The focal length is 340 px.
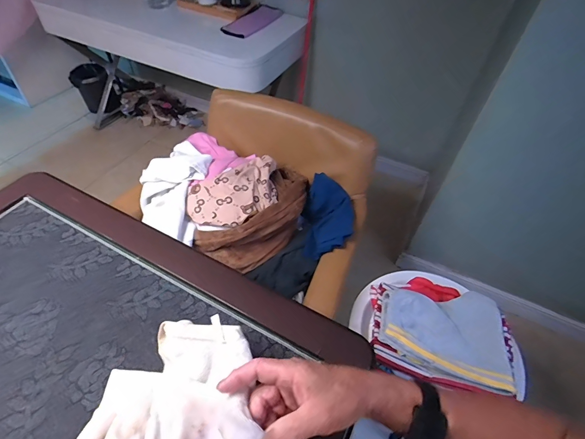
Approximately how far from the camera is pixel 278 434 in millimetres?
341

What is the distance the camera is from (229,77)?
70.21 inches

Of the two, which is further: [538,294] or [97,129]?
[97,129]

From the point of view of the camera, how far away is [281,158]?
1.189m

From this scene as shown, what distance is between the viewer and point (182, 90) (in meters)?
2.548

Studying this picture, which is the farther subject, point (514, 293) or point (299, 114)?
point (514, 293)

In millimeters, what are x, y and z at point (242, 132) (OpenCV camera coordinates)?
(-177, -303, 1179)

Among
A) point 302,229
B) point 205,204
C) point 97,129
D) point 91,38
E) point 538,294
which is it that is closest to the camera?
point 205,204

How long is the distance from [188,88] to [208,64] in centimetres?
88.3

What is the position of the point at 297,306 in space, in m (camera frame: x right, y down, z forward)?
(0.008, 0.171, 0.668)

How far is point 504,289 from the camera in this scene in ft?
5.262

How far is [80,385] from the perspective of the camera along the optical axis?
1.784 feet

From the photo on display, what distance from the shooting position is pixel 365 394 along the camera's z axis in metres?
0.361

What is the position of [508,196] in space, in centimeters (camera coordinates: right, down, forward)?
(70.4, -7.7, 114.8)

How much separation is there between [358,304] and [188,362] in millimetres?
532

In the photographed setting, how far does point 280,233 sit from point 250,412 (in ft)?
1.928

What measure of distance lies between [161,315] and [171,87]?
236.3 centimetres

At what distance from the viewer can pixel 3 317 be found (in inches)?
23.88

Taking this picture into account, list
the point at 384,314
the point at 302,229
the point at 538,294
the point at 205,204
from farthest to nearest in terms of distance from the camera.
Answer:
the point at 538,294, the point at 302,229, the point at 205,204, the point at 384,314

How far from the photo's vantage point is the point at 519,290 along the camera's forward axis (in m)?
1.571

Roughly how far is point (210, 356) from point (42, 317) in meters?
0.345

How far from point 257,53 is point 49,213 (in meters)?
1.287
